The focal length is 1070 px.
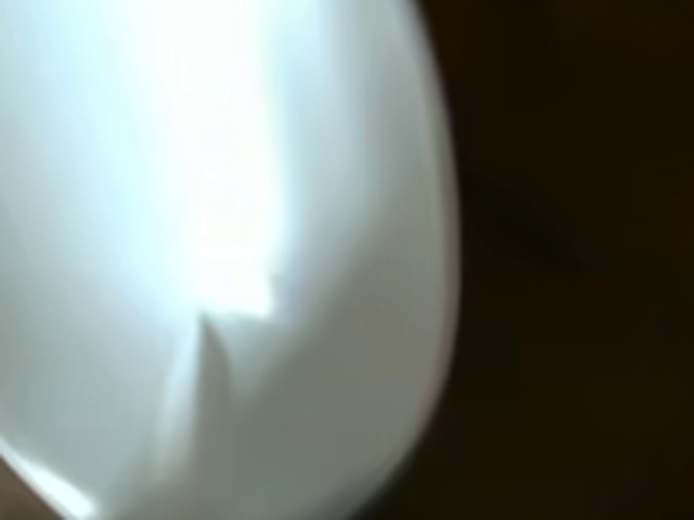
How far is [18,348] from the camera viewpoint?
78 millimetres

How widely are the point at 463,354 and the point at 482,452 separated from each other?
0.034 feet

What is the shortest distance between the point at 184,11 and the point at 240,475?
1.38 inches

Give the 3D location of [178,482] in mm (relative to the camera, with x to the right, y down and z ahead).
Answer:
(-13, 17, 81)

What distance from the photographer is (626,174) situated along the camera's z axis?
8.3cm

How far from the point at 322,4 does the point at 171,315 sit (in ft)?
0.082

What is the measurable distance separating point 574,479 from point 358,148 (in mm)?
40

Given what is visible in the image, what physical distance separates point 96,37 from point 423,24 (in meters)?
0.023

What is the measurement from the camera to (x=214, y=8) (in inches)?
2.71

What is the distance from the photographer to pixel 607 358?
90 mm

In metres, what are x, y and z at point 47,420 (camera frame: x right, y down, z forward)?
(-0.023, 0.012, 0.080)

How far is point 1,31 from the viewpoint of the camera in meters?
0.069

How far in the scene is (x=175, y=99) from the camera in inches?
2.80

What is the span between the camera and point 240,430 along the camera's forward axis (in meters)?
0.080

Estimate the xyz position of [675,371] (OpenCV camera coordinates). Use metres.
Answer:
(0.026, 0.009, 0.091)

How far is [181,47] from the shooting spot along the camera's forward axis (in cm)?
7.0

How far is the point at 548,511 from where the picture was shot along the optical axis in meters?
0.098
